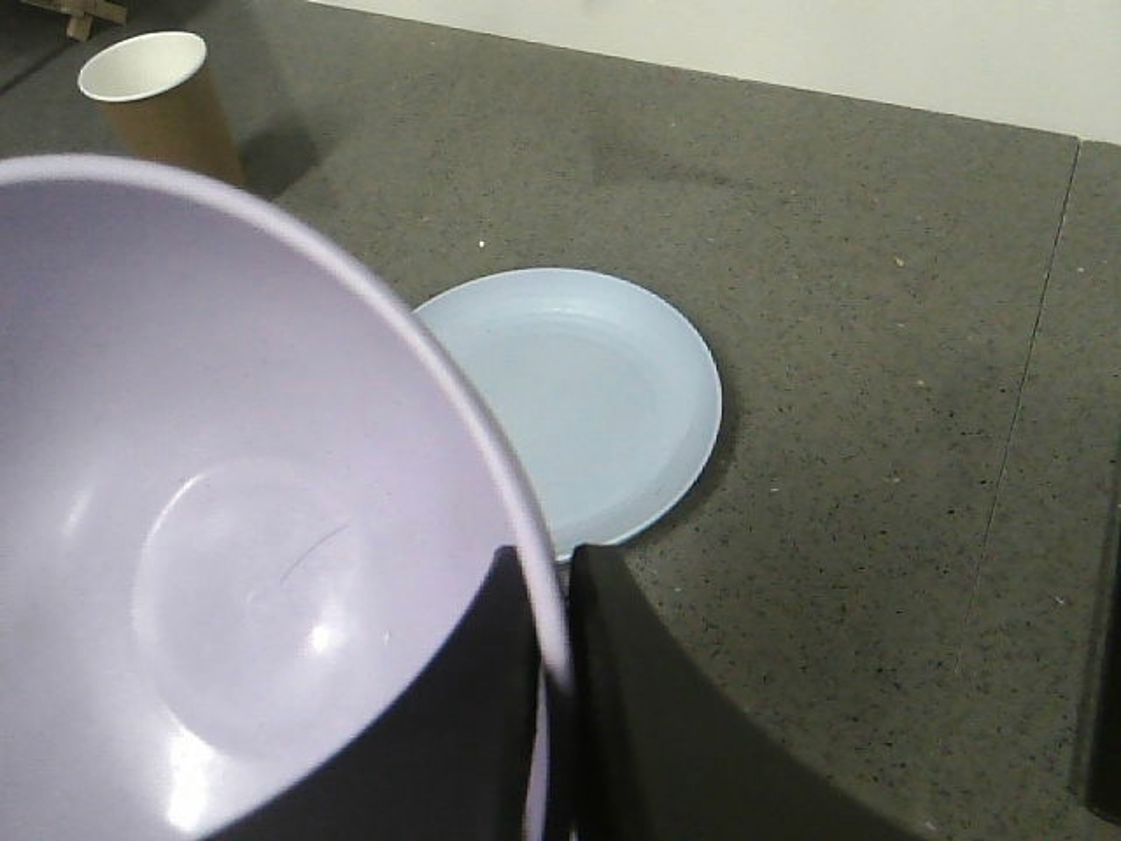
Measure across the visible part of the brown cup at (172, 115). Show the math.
Physical size ≈ 7.1 cm
Edges: (117, 132), (219, 102)
Size in the image = sqrt((219 - 117)^2 + (132 - 102)^2) = 106 px
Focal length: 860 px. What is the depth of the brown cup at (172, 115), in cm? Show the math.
Distance = focal length * physical size / size in the image = 860 * 7.1 / 106 = 57.6 cm
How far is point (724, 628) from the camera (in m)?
0.43
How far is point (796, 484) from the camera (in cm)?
48.2
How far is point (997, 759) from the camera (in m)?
0.38
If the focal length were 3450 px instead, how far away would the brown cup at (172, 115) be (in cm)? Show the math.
Distance = focal length * physical size / size in the image = 3450 * 7.1 / 106 = 231.1 cm
